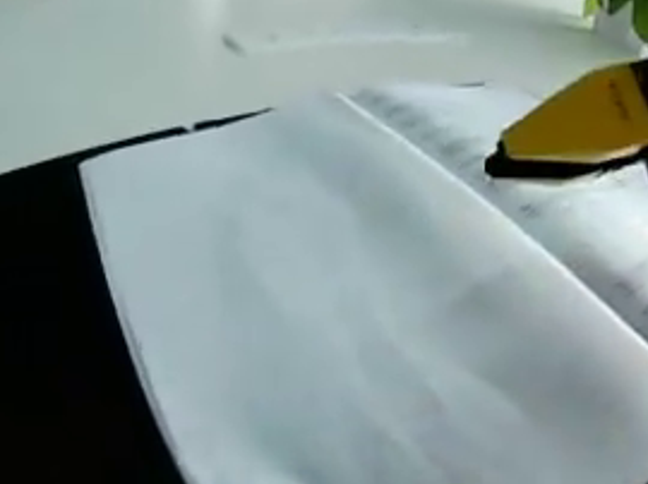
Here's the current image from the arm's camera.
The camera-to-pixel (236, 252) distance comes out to 0.22 meters.
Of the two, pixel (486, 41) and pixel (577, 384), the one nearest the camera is pixel (577, 384).
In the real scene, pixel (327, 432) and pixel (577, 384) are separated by 0.10 meters, point to point.
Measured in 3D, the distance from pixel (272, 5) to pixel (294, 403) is 0.59 meters.
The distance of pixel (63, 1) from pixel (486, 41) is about 0.66 meters.
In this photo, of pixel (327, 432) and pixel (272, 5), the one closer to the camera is pixel (327, 432).
